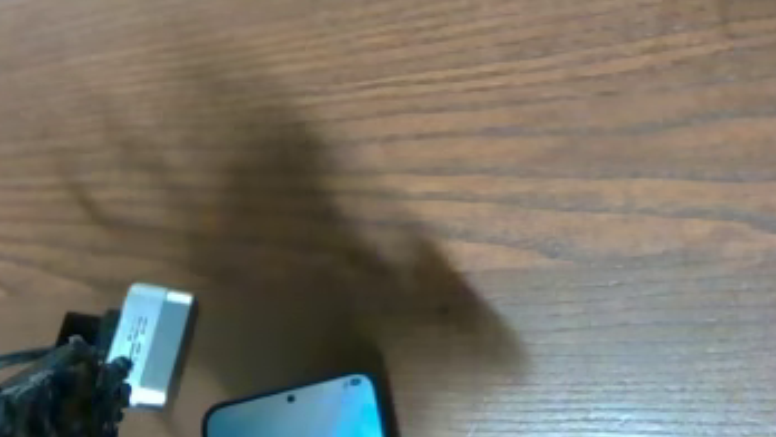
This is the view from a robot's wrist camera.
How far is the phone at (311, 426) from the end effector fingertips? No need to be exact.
9 in
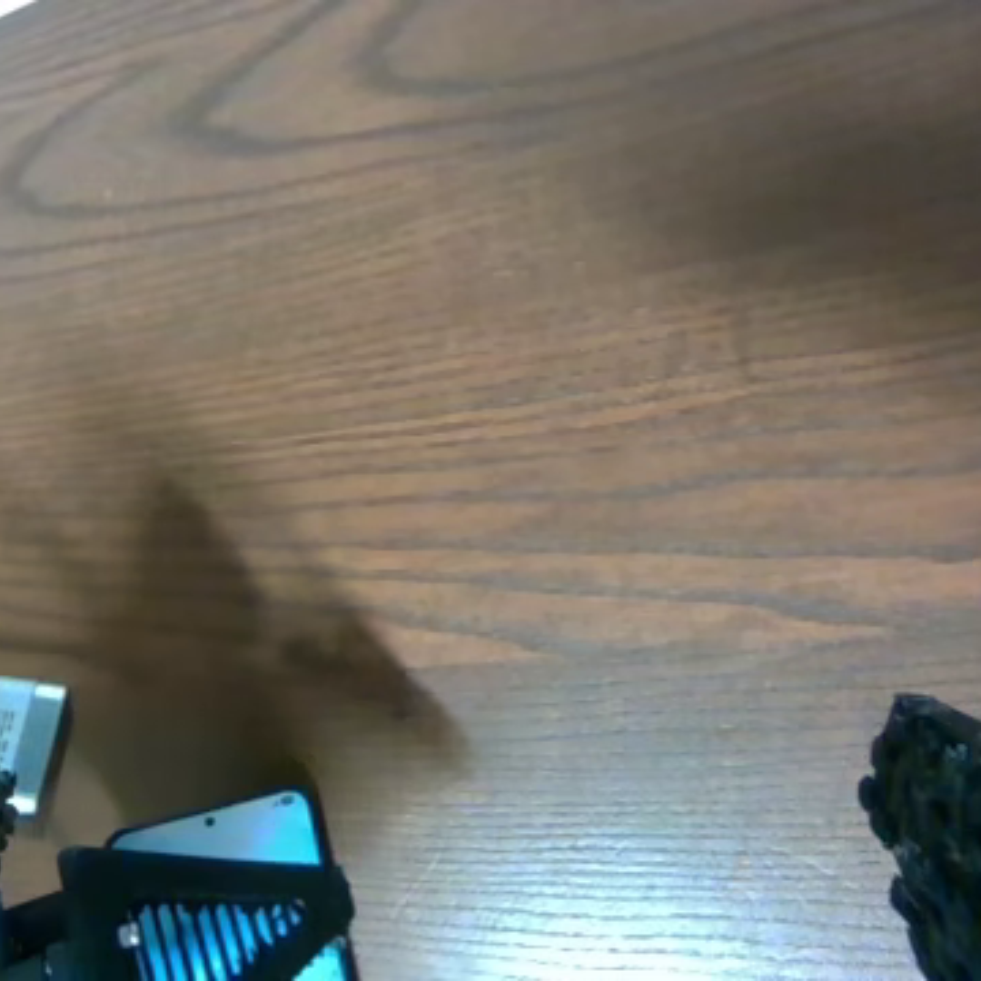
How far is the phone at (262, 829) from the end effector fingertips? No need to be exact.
10 in
